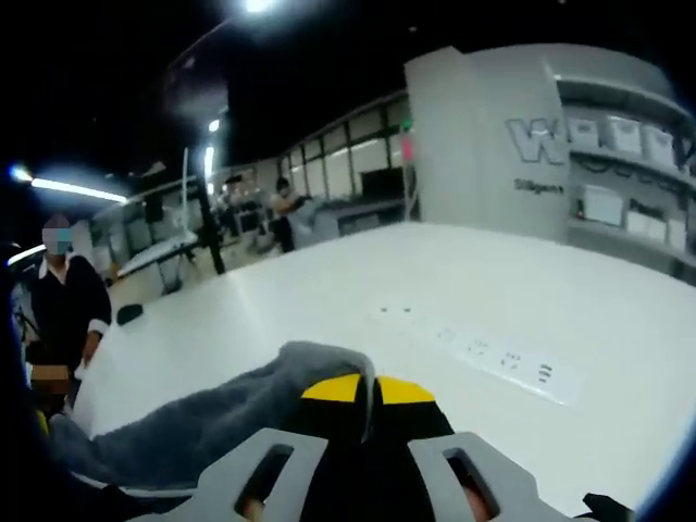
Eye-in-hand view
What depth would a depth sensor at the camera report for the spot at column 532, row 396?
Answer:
about 0.143 metres
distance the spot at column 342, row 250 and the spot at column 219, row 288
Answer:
about 0.349 metres
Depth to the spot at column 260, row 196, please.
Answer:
about 4.338 metres
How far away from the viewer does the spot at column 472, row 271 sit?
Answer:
about 0.417 metres
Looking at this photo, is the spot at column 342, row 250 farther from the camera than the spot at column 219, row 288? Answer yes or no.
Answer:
yes
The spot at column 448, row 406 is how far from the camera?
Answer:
about 0.162 metres
